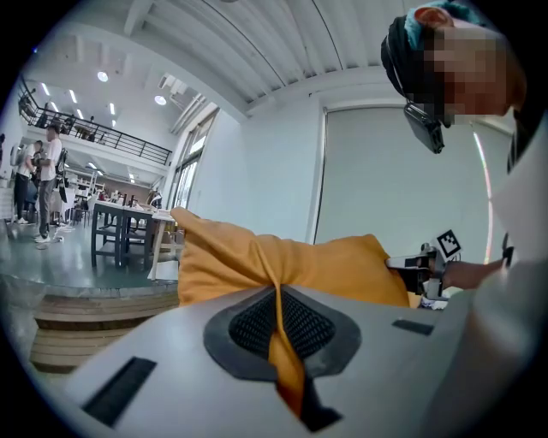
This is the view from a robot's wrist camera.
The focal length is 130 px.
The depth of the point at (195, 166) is 3.37 meters.
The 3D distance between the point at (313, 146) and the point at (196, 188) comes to 2.20 meters.
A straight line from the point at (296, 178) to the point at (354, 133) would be 0.76 meters long.
